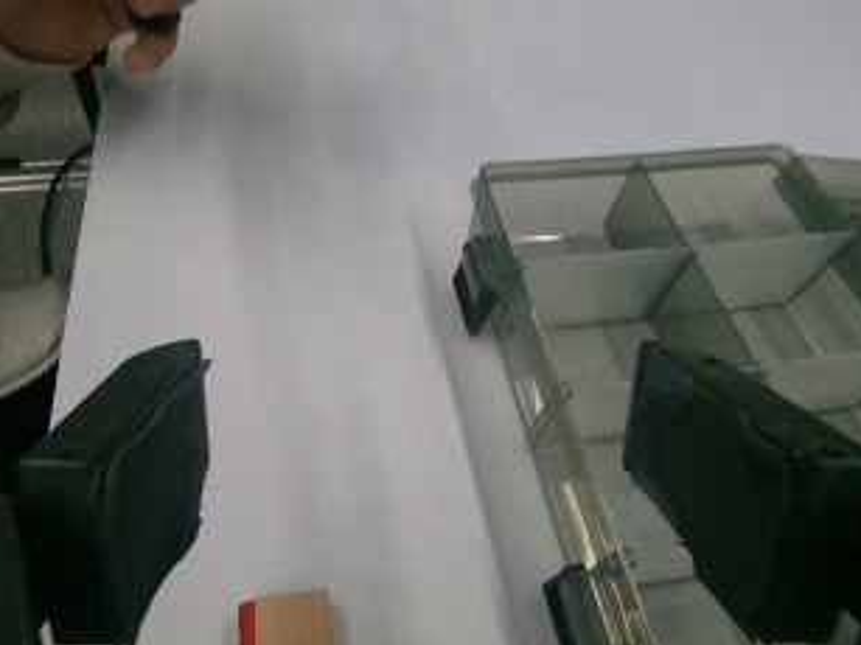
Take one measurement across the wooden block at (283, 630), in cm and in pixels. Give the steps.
Actual span ≈ 2.4 cm
Edge pixels: (239, 630), (329, 630)
Span in pixels = 329 − 239 = 90 px
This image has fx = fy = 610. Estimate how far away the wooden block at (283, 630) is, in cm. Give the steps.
Distance from the camera = focal length × actual span ÷ span in pixels = 610 × 2.4 ÷ 90 = 16.3 cm
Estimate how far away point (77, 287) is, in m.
0.244
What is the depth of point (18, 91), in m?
0.307
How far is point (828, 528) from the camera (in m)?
0.065
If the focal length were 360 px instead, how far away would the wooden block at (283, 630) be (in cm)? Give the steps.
Distance from the camera = focal length × actual span ÷ span in pixels = 360 × 2.4 ÷ 90 = 9.6 cm
